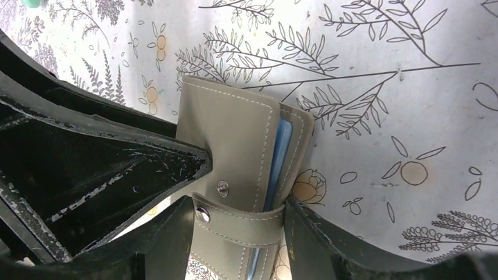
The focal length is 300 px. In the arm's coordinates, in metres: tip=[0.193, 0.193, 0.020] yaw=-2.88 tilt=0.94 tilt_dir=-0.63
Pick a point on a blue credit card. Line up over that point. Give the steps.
Blue credit card: pixel (285, 127)
Where the gripper would land: (238, 202)
Offset right in the image ≈ 0.021 m
Offset up in the image ≈ 0.038 m
Image right, in the arm's axes = (cos(yaw), sin(yaw)) = (cos(-2.88), sin(-2.88)) = (-0.966, -0.259)
Image up, in the arm's axes = (-sin(yaw), cos(yaw)) = (0.259, -0.966)
Move = offset right · image right + offset up · image up = 0.021 · (-0.966, -0.259) + 0.038 · (0.259, -0.966) = (-0.010, -0.042) m
Goal = tip + move = (0.193, 0.193) + (-0.010, -0.042) = (0.183, 0.151) m
Distance to move = √((-0.010)² + (-0.042)²) = 0.043 m
Lined up to begin with (within 0.02 m)? 0.043 ≥ 0.02, so no
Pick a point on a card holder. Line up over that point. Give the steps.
Card holder: pixel (229, 116)
Where the gripper would land: (238, 202)
Offset right in the image ≈ -0.005 m
Offset up in the image ≈ 0.042 m
Image right, in the arm's axes = (cos(yaw), sin(yaw)) = (cos(-2.88), sin(-2.88)) = (-0.966, -0.259)
Image up, in the arm's axes = (-sin(yaw), cos(yaw)) = (0.259, -0.966)
Move = offset right · image right + offset up · image up = -0.005 · (-0.966, -0.259) + 0.042 · (0.259, -0.966) = (0.016, -0.039) m
Goal = tip + move = (0.193, 0.193) + (0.016, -0.039) = (0.209, 0.154) m
Distance to move = √(0.016² + (-0.039)²) = 0.042 m
Lined up to begin with (within 0.02 m)? 0.042 ≥ 0.02, so no
